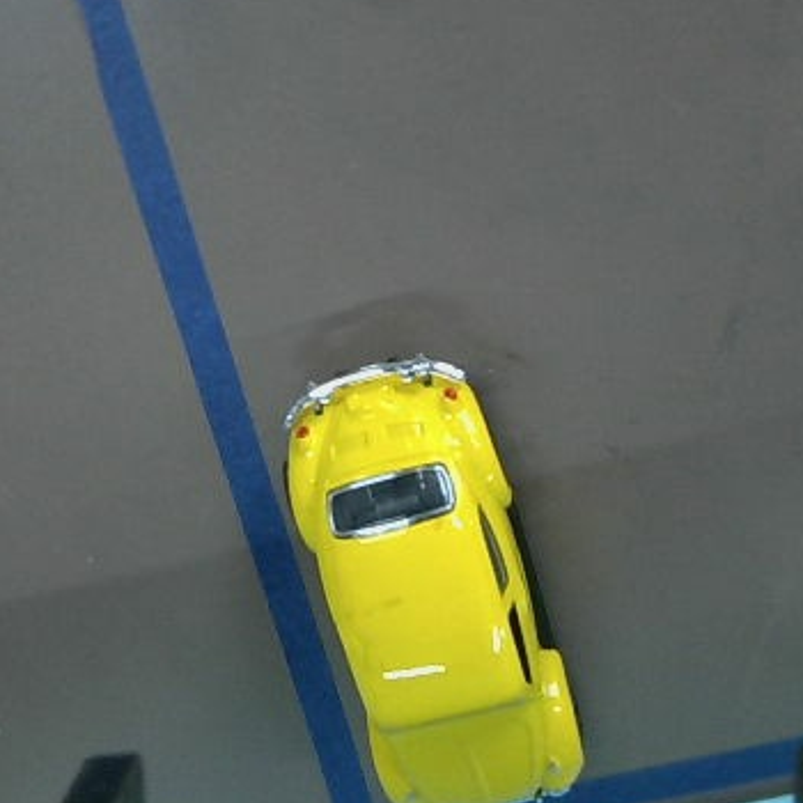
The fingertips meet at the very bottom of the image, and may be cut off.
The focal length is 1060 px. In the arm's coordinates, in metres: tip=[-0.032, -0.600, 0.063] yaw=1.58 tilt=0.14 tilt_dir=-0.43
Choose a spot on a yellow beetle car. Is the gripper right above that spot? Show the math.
Yellow beetle car: pixel (395, 480)
Going straight down, the gripper lands at: (460, 632)
Gap right in the image ≈ -0.013 m
Gap up in the image ≈ 0.028 m
Image right, in the arm's axes = (cos(yaw), sin(yaw)) = (cos(1.58), sin(1.58)) = (-0.009, 1.000)
Image up, in the arm's axes = (-sin(yaw), cos(yaw)) = (-1.000, -0.009)
Move = gap right × image right + gap up × image up = -0.013 × (-0.009, 1.000) + 0.028 × (-1.000, -0.009) = (-0.028, -0.013) m
Goal = tip + move = (-0.032, -0.600) + (-0.028, -0.013) = (-0.060, -0.613) m
Length of the move = √((-0.028)² + (-0.013)²) = 0.031 m
Lined up (within 0.02 m)? 0.031 ≥ 0.02, so no
